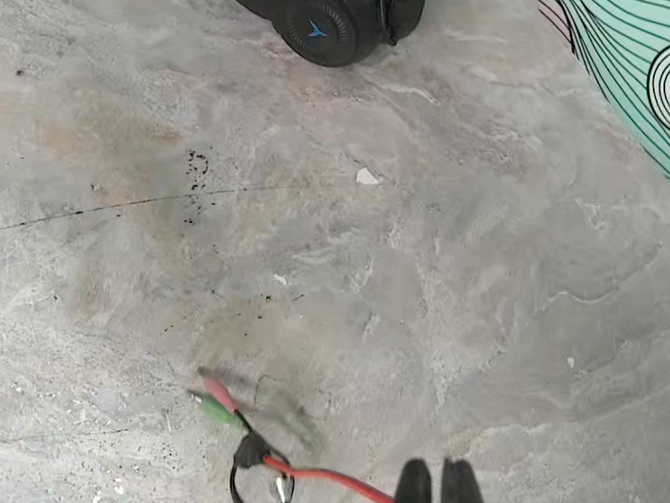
Is the spot at pixel (601,193) farther from the camera than the spot at pixel (351,301), or is it the other way around?
the spot at pixel (601,193)

What's the camera depth reading for the spot at pixel (574,167)? (Unit: centimetres)
approximately 55.4 cm

What's the camera depth reading for the spot at pixel (561,398)? (Unit: centimetres)
approximately 48.8 cm

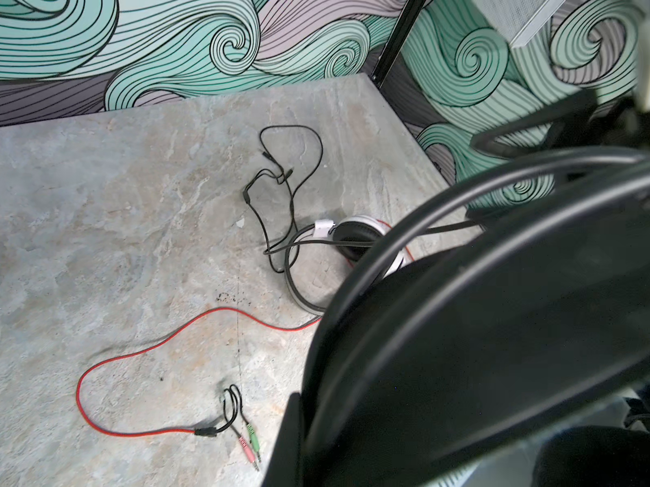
Is the spot at pixel (466,72) farther from the camera than the white headphones @ (354,235), or is it the other way around?
the spot at pixel (466,72)

What's the camera depth reading for the spot at pixel (512,36)? (Unit: centimetres)
approximately 56.5 cm

What's the camera depth reading for the spot at pixel (439,158)? (Unit: centimetres)
approximately 85.0 cm

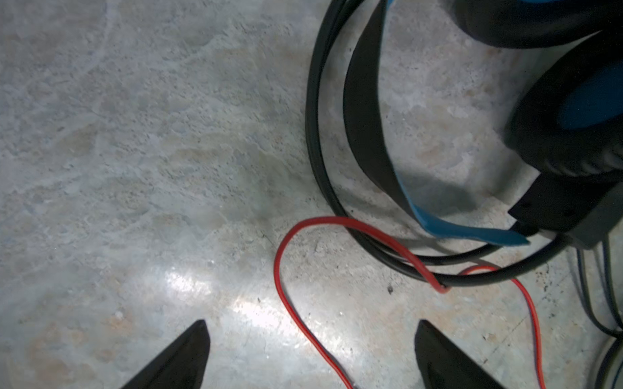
Is the spot at pixel (531,196) farther from the camera than the spot at pixel (82,342), or is it the other way around?
the spot at pixel (531,196)

What's the camera depth reading for the spot at pixel (119,14)? (Unit: centimetres)
approximately 12.2 cm

What's the camera depth reading for the spot at pixel (110,127)? (Unit: centimetres)
approximately 12.5 cm

